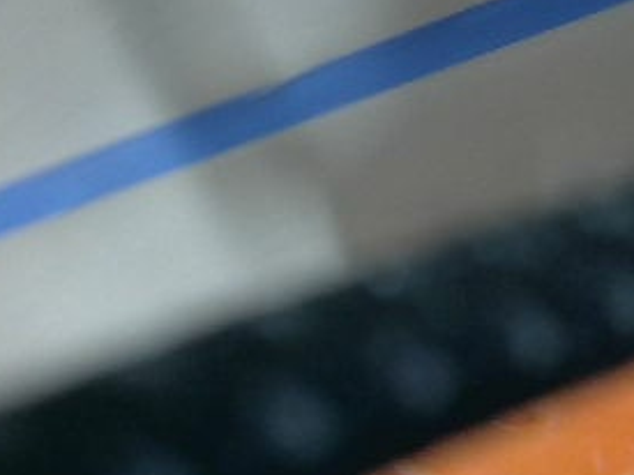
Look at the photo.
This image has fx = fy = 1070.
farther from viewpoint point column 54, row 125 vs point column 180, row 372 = Point column 54, row 125.
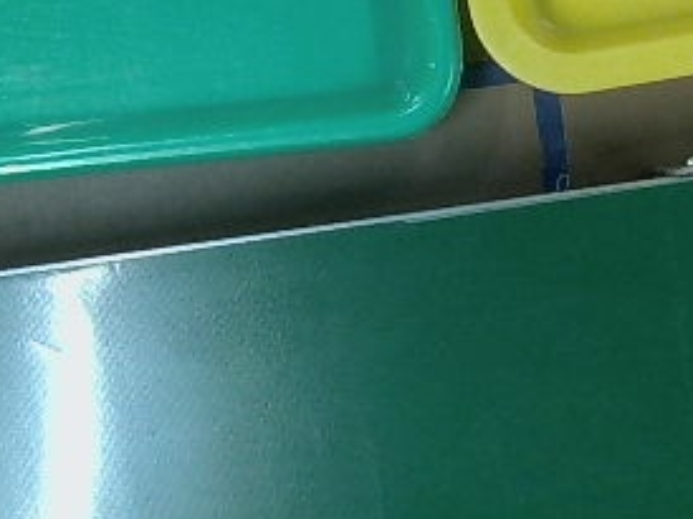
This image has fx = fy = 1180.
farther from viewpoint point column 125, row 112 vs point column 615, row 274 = Point column 125, row 112.
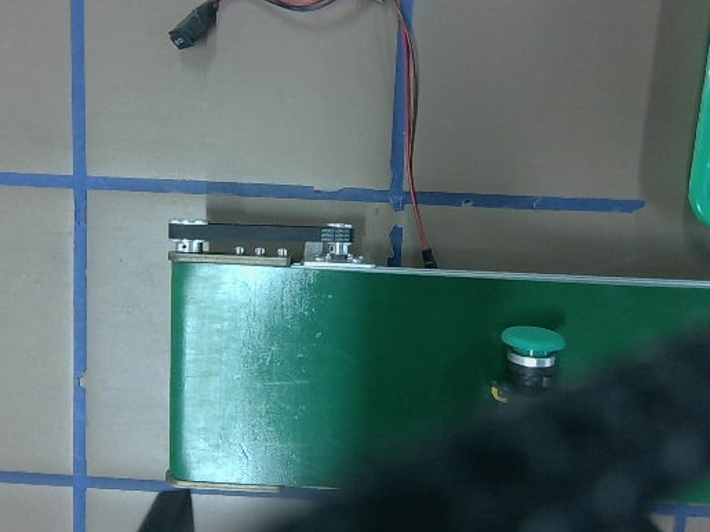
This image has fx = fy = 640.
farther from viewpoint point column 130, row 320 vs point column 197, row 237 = Point column 130, row 320.
